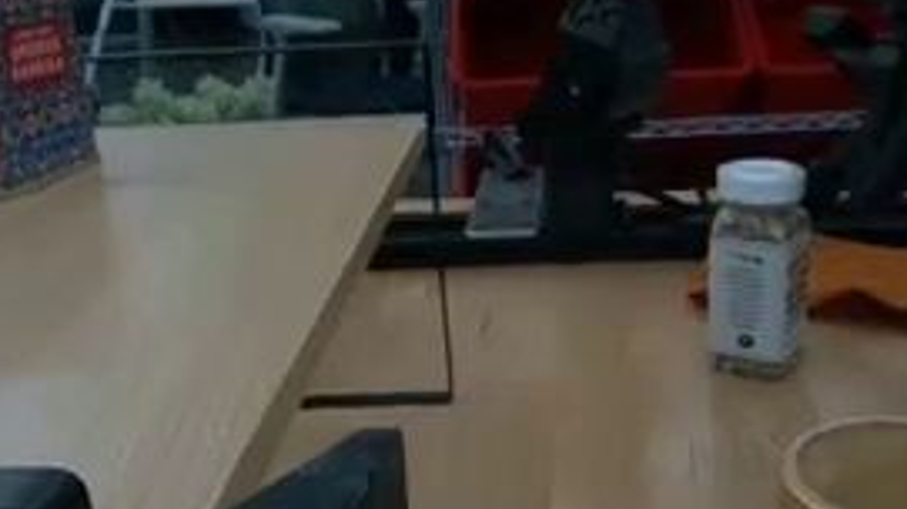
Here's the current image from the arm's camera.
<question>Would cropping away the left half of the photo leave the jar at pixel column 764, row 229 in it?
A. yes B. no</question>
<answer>A</answer>
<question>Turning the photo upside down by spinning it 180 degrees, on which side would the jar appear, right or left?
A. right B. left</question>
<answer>B</answer>
